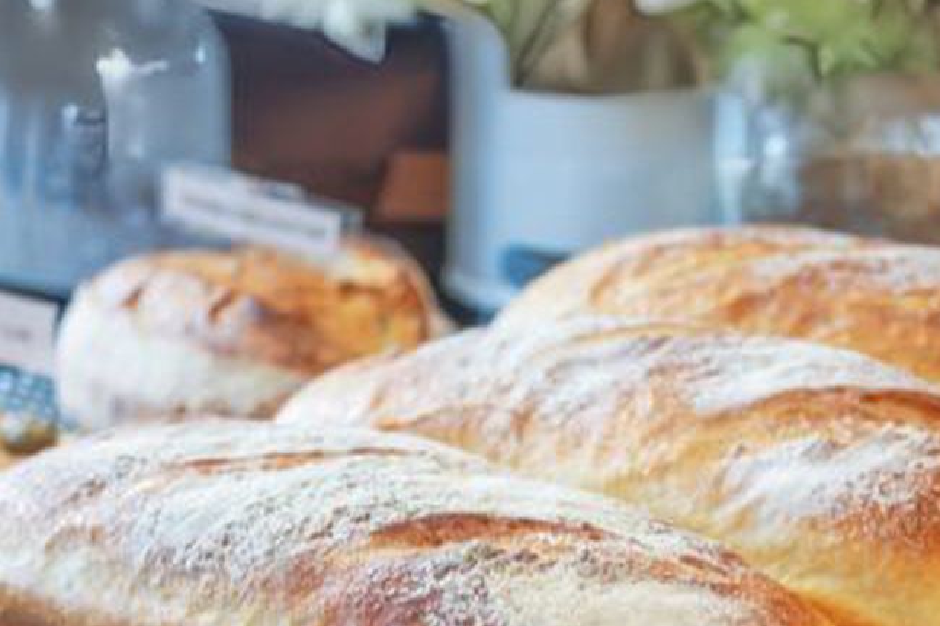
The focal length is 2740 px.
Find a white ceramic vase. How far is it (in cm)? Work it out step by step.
Pixel: (560, 169)
Opposite edges: (452, 186), (711, 145)
Apparent span = √((711 - 452)² + (186 - 145)²) = 262 px
True span ≈ 11.8 cm
Distance from the camera = focal length × true span / apparent span = 2740 × 11.8 / 262 = 123.4 cm
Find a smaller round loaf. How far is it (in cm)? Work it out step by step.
Pixel: (230, 328)
Opposite edges: (55, 363), (427, 291)
Apparent span = √((427 - 55)² + (363 - 291)²) = 379 px
True span ≈ 14.8 cm
Distance from the camera = focal length × true span / apparent span = 2740 × 14.8 / 379 = 107.0 cm
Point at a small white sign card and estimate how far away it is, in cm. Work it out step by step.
Pixel: (252, 211)
Opposite edges: (161, 189), (352, 228)
Apparent span = √((352 - 161)² + (228 - 189)²) = 195 px
True span ≈ 7.3 cm
Distance from the camera = focal length × true span / apparent span = 2740 × 7.3 / 195 = 102.6 cm
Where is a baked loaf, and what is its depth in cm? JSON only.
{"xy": [817, 527], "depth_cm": 80.1}
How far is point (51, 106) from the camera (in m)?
1.068
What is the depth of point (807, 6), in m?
1.141
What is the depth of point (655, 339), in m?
0.887
